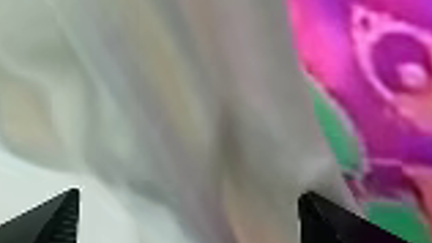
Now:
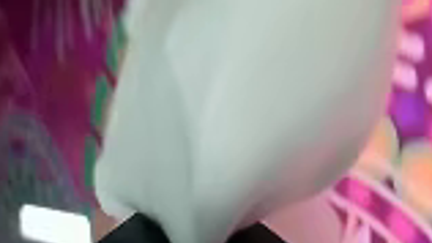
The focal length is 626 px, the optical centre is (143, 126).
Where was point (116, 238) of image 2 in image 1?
on the gripper
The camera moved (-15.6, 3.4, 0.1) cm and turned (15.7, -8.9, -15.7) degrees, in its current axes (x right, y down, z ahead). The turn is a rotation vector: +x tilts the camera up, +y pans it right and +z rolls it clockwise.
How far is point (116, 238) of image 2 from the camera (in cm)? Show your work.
In image 1: it moves with the camera, so can't triangulate
Estimated depth ≈ 13.9 cm
